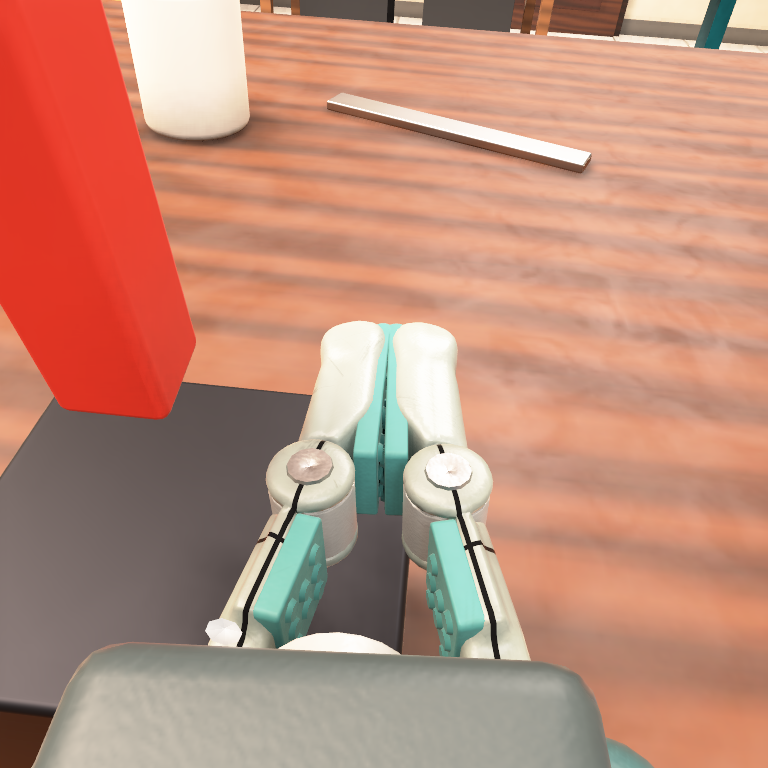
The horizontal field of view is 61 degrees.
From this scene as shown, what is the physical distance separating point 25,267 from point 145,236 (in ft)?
0.050

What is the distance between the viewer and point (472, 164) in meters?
0.489

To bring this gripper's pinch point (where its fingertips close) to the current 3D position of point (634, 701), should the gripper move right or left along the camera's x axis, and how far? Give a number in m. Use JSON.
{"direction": "right", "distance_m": 0.078}

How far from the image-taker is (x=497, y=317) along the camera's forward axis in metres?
0.351

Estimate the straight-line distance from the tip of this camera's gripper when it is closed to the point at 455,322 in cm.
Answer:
23.1

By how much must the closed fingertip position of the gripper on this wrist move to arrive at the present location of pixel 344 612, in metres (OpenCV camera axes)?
(-0.009, 0.046, 0.016)

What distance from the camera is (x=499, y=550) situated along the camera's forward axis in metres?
0.245

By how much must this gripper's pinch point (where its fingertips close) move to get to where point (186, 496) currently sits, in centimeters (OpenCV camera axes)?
(-4.7, 2.6, 3.5)

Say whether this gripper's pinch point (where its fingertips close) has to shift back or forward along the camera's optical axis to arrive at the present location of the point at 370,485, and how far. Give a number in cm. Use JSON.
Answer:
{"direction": "back", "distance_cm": 1.8}

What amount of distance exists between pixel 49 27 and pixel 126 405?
54 mm

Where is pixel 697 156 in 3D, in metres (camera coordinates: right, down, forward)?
(0.248, -0.180, 0.520)

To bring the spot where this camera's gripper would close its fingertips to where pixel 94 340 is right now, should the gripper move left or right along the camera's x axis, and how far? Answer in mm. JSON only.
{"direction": "left", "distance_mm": 40}

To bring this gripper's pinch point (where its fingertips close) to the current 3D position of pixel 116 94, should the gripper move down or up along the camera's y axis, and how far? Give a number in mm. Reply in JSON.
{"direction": "up", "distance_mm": 34}

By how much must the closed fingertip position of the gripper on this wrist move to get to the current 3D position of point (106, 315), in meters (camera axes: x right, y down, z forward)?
(-0.036, -0.010, -0.036)

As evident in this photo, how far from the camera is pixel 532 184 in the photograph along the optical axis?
1.540ft

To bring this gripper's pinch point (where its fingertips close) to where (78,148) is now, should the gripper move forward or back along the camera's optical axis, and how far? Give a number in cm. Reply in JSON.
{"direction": "back", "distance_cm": 5.2}

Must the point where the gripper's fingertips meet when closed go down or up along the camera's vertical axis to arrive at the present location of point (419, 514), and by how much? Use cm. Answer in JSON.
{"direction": "down", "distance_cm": 1.7}

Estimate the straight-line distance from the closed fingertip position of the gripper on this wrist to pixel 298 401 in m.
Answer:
0.065

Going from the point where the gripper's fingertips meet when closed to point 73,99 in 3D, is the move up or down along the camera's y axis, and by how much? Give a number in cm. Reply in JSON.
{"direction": "up", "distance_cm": 3.0}

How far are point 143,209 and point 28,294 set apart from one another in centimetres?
1.8
